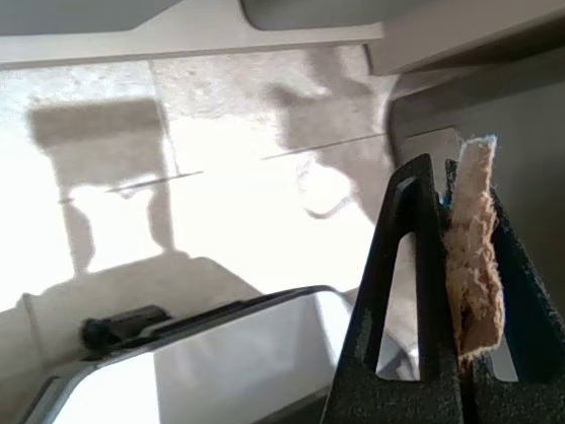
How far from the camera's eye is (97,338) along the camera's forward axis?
60.3cm

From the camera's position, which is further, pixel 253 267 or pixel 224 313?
pixel 253 267

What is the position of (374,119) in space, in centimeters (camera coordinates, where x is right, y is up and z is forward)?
(15.1, 15.2, 106.2)

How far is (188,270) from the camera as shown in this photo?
85.8 centimetres

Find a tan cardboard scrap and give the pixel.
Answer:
(472,243)

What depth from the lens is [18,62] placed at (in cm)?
73.3

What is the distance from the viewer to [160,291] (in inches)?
32.88

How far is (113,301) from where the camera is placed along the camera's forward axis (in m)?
0.801

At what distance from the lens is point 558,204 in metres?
0.838

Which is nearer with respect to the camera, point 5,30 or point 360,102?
point 5,30

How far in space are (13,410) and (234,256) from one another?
1.016 ft

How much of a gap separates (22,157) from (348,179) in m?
0.462

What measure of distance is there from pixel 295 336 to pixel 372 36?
1.896 ft

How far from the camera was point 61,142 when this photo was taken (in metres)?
0.781

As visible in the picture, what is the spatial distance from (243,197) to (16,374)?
34.3cm

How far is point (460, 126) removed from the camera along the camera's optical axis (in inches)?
36.94

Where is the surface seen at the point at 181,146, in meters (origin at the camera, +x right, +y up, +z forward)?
(-0.125, 0.084, 0.864)
